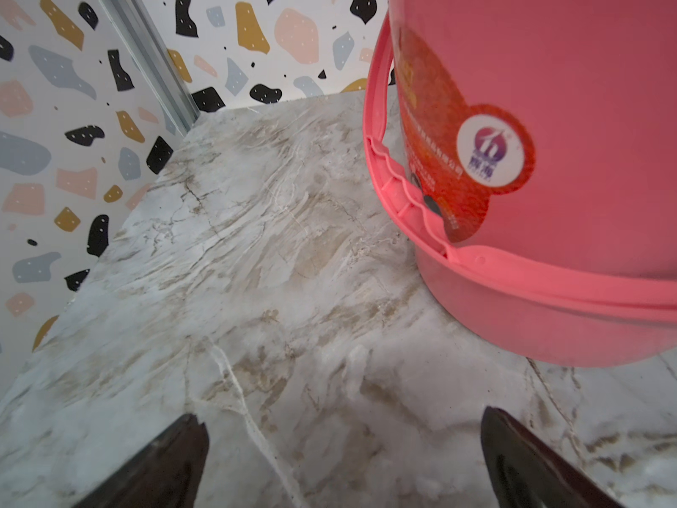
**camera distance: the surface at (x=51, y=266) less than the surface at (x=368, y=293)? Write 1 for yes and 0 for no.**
0

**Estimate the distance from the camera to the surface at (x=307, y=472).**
It's roughly 0.139m from the lens.

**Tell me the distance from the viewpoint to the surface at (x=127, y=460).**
Looks like 0.159m.

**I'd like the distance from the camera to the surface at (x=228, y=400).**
Looks like 0.169m.

